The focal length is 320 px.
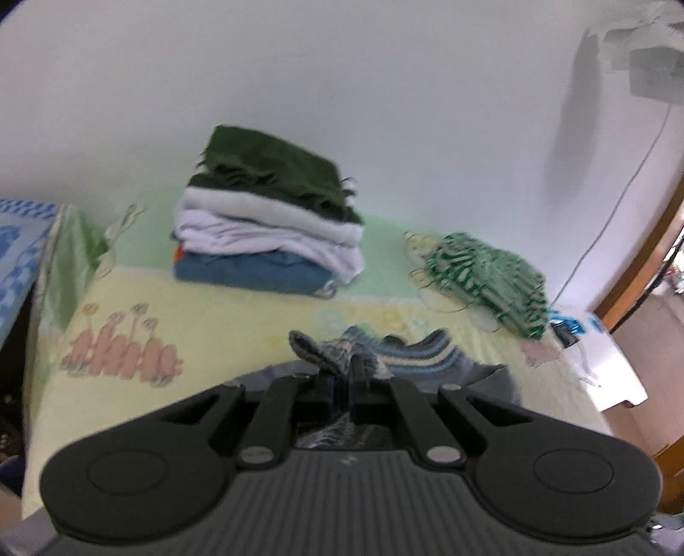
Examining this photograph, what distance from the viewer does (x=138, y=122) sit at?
0.396 meters

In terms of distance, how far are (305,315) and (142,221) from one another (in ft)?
0.953

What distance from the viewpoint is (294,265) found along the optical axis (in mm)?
378

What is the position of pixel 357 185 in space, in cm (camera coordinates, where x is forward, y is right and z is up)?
(58.6, 1.0, 19.0)

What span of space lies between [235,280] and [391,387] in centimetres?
30.8

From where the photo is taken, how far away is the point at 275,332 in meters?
0.346

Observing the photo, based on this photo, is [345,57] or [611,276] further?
[611,276]

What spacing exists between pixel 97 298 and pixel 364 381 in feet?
1.105

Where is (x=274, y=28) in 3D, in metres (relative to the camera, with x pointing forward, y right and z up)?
(0.360, -0.119, 0.394)

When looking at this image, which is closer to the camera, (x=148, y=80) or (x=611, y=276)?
(x=148, y=80)

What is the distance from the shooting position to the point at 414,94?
0.483m

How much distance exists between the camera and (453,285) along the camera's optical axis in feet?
1.779

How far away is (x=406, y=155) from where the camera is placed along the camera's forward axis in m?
0.564

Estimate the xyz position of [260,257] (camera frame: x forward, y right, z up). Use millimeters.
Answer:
(364, -107, 33)

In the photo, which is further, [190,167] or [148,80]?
[190,167]

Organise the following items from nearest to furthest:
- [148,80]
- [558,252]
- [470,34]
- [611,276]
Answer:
1. [148,80]
2. [470,34]
3. [558,252]
4. [611,276]

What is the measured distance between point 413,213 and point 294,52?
0.401 m

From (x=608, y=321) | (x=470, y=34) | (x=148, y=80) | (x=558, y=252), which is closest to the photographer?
(x=148, y=80)

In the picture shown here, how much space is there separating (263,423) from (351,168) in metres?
0.550

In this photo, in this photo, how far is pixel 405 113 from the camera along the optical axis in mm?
506

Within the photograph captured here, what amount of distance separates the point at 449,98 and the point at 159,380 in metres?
0.616

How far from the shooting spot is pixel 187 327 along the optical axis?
30.1 cm

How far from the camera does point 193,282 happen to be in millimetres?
350
